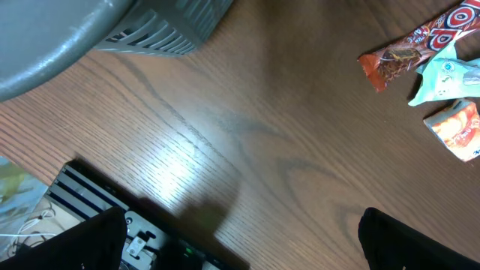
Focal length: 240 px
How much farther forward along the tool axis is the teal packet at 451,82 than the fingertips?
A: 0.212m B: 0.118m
A
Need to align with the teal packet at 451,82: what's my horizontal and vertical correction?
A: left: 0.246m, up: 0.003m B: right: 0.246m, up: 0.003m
B
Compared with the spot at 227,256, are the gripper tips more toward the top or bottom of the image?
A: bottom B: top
B
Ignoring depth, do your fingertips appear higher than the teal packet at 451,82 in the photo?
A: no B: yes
A
